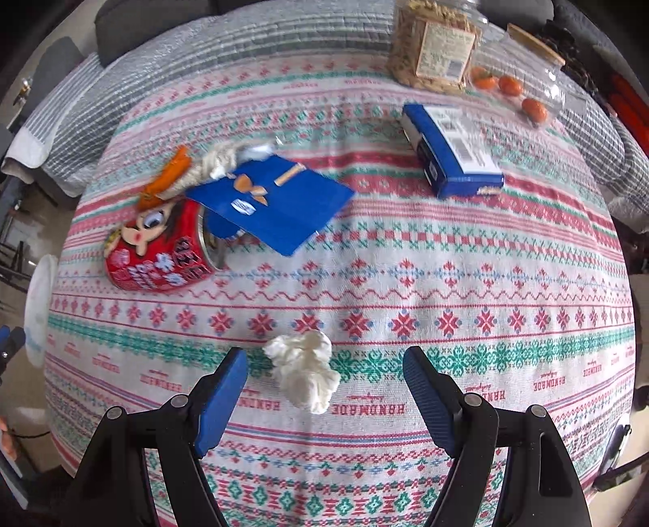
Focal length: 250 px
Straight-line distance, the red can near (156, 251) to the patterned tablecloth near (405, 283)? The Euclidean distance from the red can near (156, 251) to the patterned tablecloth near (405, 283) measures 150 mm.
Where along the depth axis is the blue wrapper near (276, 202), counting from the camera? Seen from the camera, the blue wrapper near (276, 202) lies at a depth of 137 mm.
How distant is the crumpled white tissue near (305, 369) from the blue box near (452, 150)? The 3D distance between the blue box near (452, 150) and the crumpled white tissue near (305, 369) comes to 174 mm.
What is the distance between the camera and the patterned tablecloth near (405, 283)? From where the picture was taken, the patterned tablecloth near (405, 283) is about 145 mm away.
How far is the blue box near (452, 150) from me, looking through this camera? The blue box near (452, 150) appears at a camera distance of 144 mm.
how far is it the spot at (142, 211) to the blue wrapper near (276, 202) The blue wrapper near (276, 202) lies at a distance from the spot at (142, 211) of about 153 mm.
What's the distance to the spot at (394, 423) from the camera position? The spot at (394, 423) is at a depth of 122 mm.
